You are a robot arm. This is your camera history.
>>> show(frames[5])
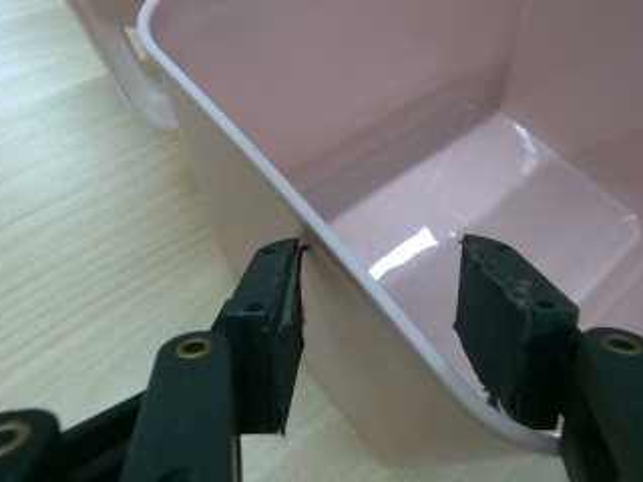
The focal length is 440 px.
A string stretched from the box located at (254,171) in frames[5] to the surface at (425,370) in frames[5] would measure 5 cm.
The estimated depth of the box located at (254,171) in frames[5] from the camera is 10 cm.
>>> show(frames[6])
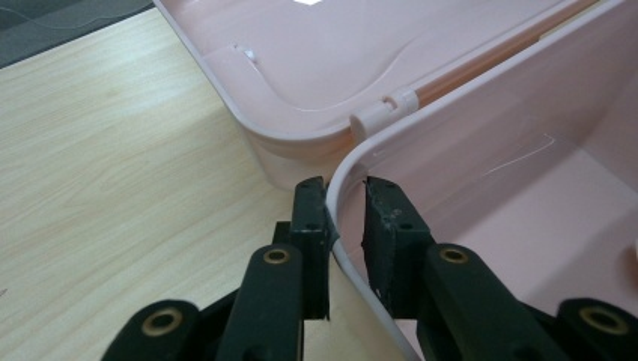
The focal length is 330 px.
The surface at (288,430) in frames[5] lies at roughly 19 cm from the camera.
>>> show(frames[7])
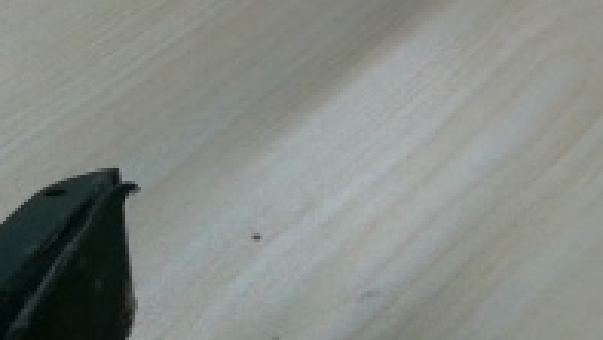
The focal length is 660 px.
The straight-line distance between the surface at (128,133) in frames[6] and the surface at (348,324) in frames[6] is 20 cm.
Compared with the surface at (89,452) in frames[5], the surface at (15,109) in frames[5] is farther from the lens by 20 cm.
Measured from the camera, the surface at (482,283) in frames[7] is 14 cm away.
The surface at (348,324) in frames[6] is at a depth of 19 cm.
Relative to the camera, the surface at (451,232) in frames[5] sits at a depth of 23 cm.
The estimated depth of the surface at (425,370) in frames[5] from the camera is 8 cm.
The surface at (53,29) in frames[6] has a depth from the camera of 116 cm.
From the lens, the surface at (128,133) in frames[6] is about 24 cm away.
